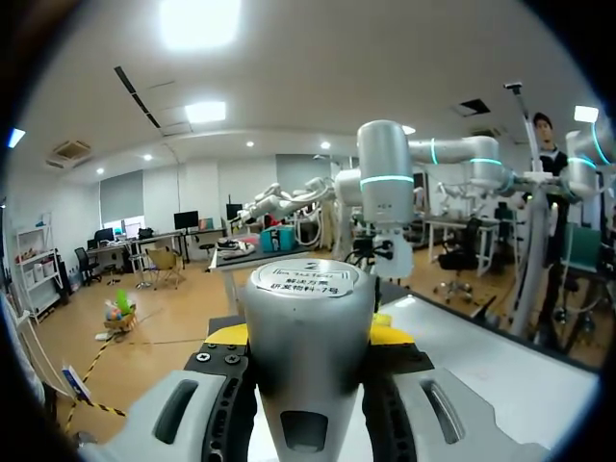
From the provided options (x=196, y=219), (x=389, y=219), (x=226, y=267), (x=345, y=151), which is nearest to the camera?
(x=389, y=219)

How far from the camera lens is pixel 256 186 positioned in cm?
472.6

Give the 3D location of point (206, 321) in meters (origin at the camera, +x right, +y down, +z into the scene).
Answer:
(-1.138, 0.891, 1.830)

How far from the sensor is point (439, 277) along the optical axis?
8.277 feet

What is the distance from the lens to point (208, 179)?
4.236m

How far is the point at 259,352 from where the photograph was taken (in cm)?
6.9

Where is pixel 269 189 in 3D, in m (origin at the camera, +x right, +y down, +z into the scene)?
(-0.518, -0.592, 2.362)

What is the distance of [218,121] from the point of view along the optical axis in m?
2.720

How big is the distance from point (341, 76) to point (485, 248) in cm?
321.8

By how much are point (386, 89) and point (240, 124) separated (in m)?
2.479

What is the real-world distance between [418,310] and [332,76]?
257.8cm

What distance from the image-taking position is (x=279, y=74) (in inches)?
70.06

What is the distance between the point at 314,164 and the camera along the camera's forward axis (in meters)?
5.169

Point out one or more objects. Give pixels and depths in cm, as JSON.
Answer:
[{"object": "inspection probe", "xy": [306, 357], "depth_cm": 6.2}]

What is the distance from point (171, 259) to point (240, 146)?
275.3 cm

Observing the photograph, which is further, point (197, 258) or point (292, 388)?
point (197, 258)

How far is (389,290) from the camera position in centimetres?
68.8

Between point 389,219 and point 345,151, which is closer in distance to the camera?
point 389,219
